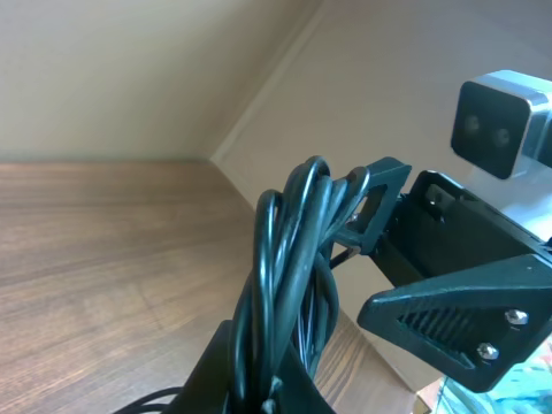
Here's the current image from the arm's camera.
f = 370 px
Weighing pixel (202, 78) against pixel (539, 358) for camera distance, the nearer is pixel (202, 78).
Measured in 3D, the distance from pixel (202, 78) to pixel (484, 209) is 28.3 in.
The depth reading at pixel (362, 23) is 33.5 in.
